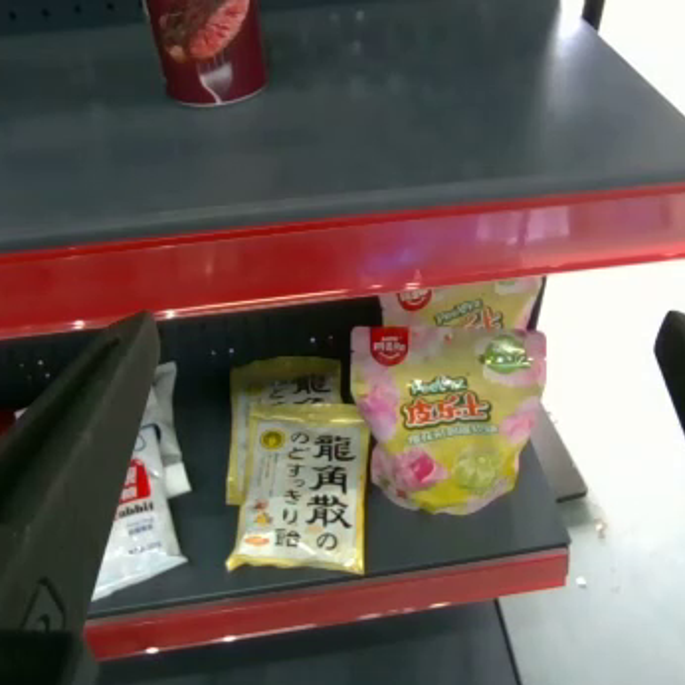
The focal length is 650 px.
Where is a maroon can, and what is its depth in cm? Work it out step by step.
Pixel: (204, 28)
Edge pixels: (159, 52), (262, 52)
Span in pixels = 262 - 159 = 103 px
Physical span ~ 6.1 cm
Depth = focal length * physical span / span in pixels = 650 * 6.1 / 103 = 38.5 cm
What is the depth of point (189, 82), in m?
0.394
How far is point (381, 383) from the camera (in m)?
0.603
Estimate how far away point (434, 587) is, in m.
0.658
